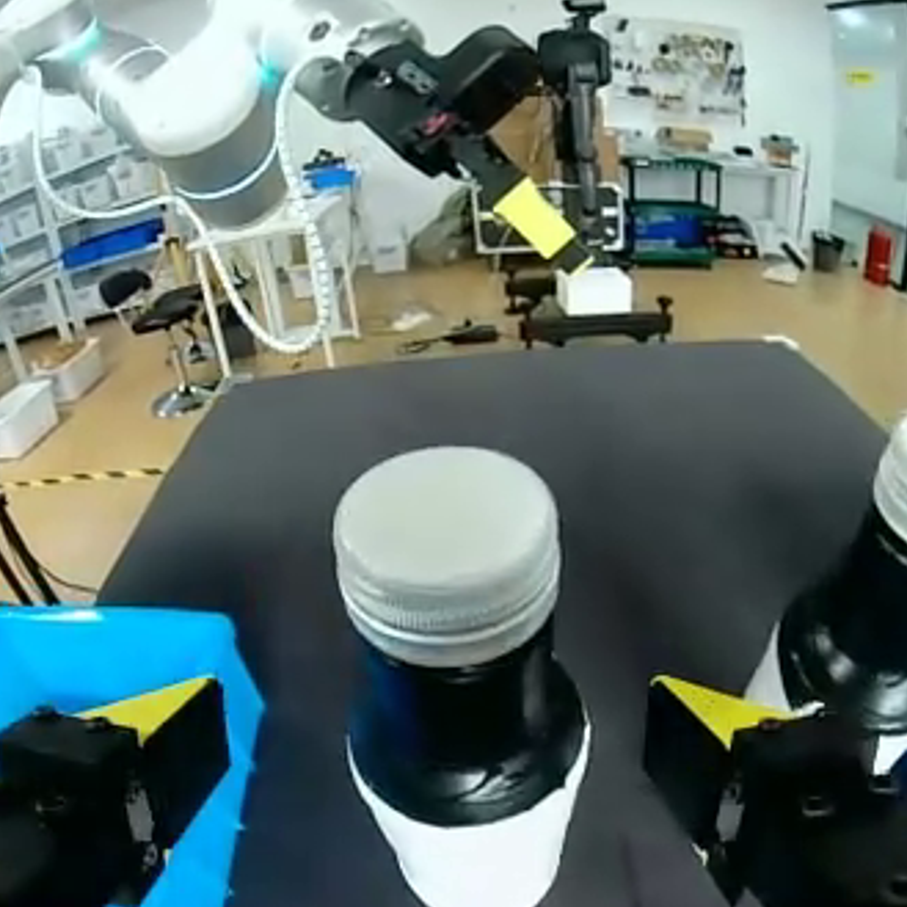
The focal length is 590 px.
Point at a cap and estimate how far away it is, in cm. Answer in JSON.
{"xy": [447, 530], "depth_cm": 9.4}
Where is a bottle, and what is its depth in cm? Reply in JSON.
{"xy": [472, 734], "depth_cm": 10.7}
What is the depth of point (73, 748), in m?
0.063
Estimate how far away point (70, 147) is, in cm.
302.8
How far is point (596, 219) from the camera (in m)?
2.264
